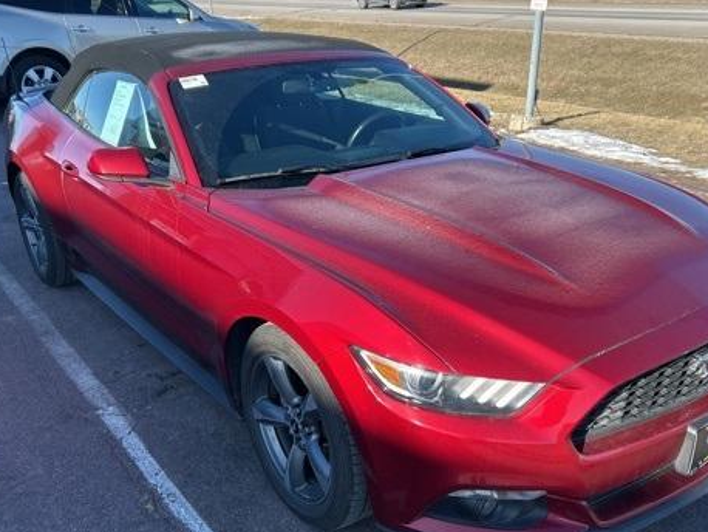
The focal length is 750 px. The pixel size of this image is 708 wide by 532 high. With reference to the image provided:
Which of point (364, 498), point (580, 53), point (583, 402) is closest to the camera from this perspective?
point (583, 402)

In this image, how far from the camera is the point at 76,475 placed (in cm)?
308

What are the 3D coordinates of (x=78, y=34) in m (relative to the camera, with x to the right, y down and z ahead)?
(-3.88, -3.25, 10.96)

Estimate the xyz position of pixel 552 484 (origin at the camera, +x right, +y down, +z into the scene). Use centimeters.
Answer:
(56, 62, 207)

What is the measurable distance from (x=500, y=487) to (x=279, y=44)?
8.78 feet

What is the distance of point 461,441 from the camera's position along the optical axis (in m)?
2.07

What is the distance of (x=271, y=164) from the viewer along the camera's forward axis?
3252 millimetres

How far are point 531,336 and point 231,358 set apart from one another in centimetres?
127

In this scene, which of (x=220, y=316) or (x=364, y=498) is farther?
(x=220, y=316)

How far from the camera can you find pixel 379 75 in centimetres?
402

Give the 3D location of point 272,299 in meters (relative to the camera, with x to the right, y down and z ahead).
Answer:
(-0.27, 0.11, 2.52)

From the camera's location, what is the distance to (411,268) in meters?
2.39

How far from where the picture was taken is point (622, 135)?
9.74 meters

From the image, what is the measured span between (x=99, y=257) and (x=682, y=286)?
2.89m

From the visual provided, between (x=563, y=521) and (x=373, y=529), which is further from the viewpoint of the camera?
(x=373, y=529)

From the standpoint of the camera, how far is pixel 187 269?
3045 mm

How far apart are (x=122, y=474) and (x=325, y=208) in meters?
1.37

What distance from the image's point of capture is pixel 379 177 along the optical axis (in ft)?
10.4

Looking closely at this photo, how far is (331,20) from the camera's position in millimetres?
26082

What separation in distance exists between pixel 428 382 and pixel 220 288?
104 cm

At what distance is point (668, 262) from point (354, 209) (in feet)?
3.74

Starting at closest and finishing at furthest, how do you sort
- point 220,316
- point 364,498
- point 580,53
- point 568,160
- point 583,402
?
1. point 583,402
2. point 364,498
3. point 220,316
4. point 568,160
5. point 580,53

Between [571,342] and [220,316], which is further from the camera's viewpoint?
[220,316]
